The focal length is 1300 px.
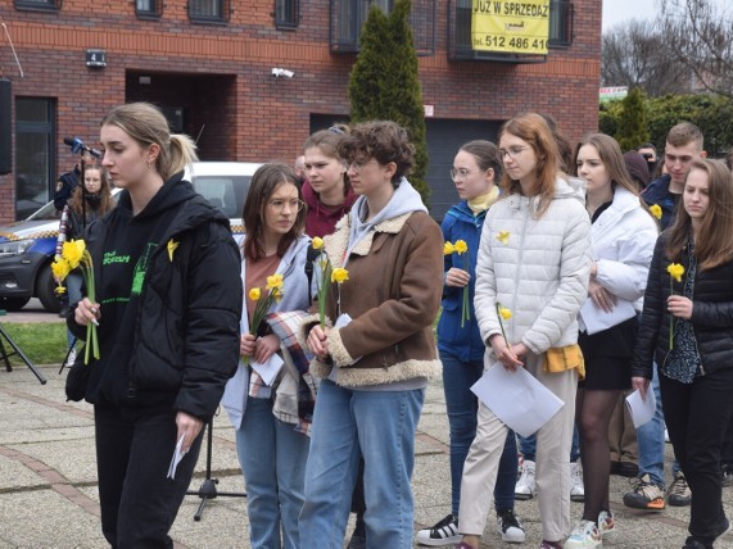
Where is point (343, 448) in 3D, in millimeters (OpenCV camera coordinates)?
(-91, 686, 5109)

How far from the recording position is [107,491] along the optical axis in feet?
14.8

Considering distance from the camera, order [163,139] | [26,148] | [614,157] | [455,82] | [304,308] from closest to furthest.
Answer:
[163,139] < [304,308] < [614,157] < [26,148] < [455,82]

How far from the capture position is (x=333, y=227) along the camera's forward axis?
6.34 meters

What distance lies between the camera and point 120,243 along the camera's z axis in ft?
14.7

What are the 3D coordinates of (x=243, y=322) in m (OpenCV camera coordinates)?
(-0.53, 0.21, 5.59)

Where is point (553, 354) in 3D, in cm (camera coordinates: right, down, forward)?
(86, 37, 593)

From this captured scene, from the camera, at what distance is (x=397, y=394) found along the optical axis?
5.09 metres

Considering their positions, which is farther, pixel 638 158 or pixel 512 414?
pixel 638 158

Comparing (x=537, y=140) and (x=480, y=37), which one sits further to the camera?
(x=480, y=37)

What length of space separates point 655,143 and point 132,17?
1864 cm

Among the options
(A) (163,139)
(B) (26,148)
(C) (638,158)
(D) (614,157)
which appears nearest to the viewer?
(A) (163,139)

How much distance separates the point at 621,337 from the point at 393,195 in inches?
79.4

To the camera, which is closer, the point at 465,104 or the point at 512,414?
the point at 512,414

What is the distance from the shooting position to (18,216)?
2314 cm

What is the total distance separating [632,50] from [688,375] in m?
64.0

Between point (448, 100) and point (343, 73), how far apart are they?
2696mm

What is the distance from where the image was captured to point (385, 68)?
932 inches

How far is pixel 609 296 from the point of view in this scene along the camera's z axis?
6703 mm

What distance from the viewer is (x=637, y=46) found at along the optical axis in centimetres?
6302

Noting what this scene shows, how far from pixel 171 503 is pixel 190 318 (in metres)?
0.62

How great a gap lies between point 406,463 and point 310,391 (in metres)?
0.54

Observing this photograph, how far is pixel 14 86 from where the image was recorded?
74.7ft
